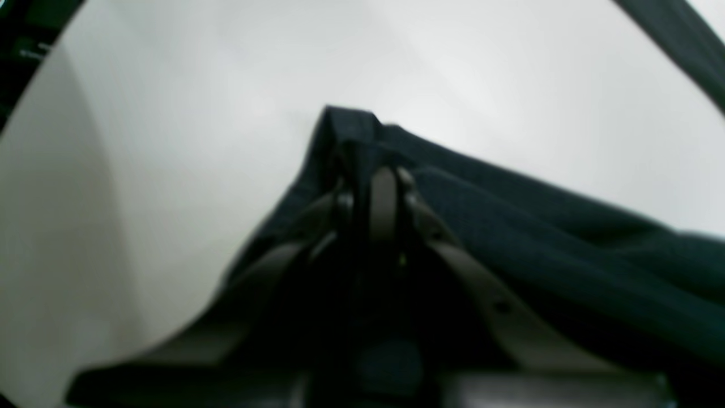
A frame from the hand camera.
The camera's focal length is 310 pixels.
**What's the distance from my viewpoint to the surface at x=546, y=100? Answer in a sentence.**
The surface at x=546, y=100 sits 20.5 centimetres from the camera.

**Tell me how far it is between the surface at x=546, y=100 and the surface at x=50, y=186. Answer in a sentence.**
The surface at x=50, y=186 lies at a distance from the surface at x=546, y=100 of about 30.1 centimetres.

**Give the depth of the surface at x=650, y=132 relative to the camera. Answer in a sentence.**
Looking through the camera, the surface at x=650, y=132 is about 20.4 centimetres away.

